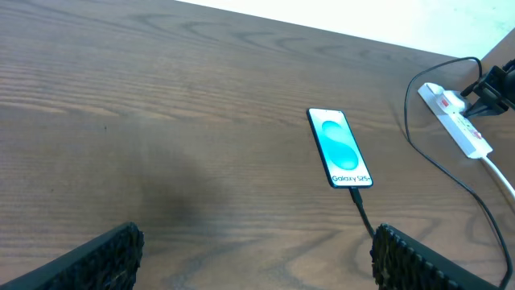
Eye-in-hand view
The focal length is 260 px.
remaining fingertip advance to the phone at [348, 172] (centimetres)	27.1
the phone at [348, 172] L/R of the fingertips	right
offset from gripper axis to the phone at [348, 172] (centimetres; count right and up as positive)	[13.6, -14.1]
